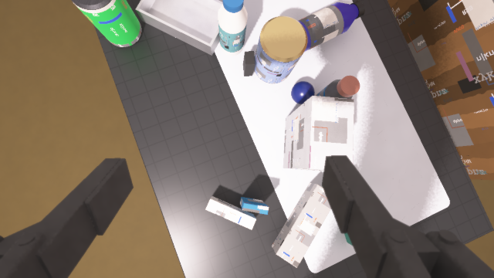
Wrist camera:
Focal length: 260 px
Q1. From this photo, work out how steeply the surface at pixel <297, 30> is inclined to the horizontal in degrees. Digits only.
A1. 1

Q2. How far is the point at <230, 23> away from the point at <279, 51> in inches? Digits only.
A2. 3.4

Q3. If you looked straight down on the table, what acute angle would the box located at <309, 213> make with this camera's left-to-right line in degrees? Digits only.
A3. 57

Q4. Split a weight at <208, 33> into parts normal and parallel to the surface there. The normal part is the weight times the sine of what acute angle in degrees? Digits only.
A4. 90

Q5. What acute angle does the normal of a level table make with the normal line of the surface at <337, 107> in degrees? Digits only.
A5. 0

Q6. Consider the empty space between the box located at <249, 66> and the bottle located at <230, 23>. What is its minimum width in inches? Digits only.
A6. 0.8

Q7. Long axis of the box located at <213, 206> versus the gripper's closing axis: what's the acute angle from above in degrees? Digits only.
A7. 24

